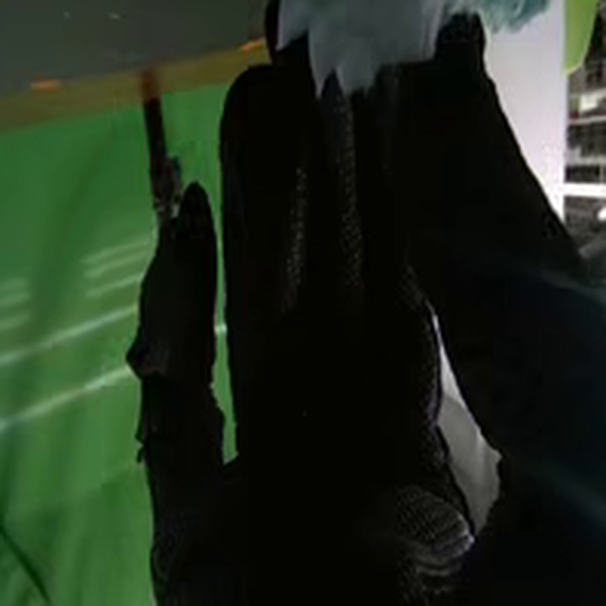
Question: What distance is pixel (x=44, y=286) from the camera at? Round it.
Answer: 110 centimetres

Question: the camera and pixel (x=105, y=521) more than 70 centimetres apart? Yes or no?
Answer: Yes

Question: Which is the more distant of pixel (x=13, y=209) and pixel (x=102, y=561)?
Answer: Pixel (x=102, y=561)

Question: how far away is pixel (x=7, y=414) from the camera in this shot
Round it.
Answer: 109 centimetres

